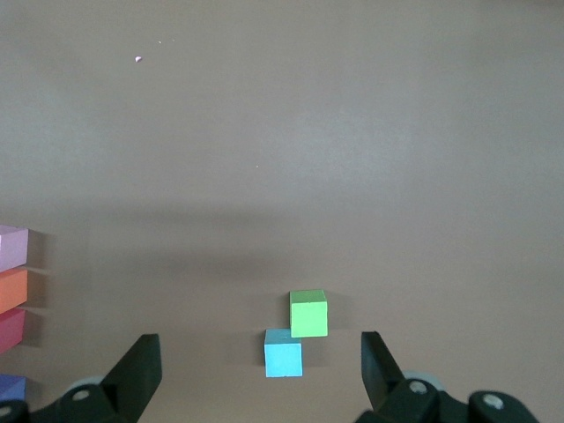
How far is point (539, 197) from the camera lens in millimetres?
594

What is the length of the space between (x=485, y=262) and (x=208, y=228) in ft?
1.63

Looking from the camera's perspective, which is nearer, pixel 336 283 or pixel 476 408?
pixel 476 408

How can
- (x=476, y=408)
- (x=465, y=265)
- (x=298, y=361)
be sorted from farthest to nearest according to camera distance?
(x=465, y=265)
(x=298, y=361)
(x=476, y=408)

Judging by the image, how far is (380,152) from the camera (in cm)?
58.6

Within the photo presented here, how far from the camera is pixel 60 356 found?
623 mm

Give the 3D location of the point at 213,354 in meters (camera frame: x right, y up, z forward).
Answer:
(-0.129, -0.260, 0.623)

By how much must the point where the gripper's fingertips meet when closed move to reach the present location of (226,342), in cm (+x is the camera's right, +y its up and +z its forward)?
(-9.5, -17.7, 45.7)

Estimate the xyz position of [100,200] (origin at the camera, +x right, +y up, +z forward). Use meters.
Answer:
(-0.320, 0.022, 0.593)

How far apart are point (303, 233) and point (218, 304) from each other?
0.20 metres

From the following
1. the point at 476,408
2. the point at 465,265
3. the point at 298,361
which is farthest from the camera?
the point at 465,265

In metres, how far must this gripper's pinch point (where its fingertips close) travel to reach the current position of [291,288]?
0.45

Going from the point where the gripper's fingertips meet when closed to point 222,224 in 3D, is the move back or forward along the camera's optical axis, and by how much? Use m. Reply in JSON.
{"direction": "forward", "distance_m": 0.434}

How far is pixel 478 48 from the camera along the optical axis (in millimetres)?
567

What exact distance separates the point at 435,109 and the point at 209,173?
1.320ft

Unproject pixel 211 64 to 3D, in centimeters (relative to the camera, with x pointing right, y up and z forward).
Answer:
(-12.2, 24.8, 56.9)

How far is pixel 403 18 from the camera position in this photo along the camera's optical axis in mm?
562

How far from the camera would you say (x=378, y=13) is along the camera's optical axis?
0.56 m

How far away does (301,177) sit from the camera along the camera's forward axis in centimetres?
59.0

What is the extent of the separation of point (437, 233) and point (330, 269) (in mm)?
198

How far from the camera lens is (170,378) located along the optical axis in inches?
24.72

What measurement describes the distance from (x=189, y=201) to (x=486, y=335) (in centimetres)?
59.0

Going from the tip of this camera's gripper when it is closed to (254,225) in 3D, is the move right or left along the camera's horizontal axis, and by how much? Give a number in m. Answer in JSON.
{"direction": "left", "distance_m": 0.041}

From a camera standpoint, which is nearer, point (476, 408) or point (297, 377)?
point (476, 408)

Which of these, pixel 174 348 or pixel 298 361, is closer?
pixel 298 361

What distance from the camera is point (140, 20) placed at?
56.1 centimetres

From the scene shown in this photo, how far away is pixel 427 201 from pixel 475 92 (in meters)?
0.20
